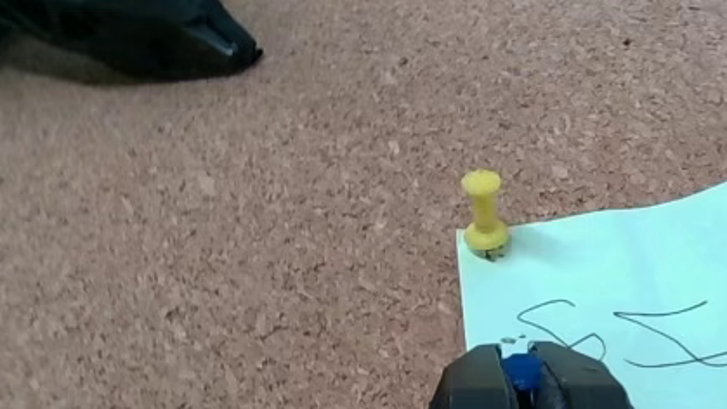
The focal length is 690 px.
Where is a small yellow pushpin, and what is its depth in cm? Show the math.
Location: (488, 236)
Endpoints: (482, 170), (488, 258)
Size in pixels = sqrt((488 - 482)^2 + (258 - 170)^2) = 88 px
Actual size ≈ 1.6 cm
Depth = focal length * actual size / size in pixels = 690 * 1.6 / 88 = 12.5 cm
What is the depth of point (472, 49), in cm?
16.5
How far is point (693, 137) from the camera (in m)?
0.137
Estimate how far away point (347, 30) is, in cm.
17.8
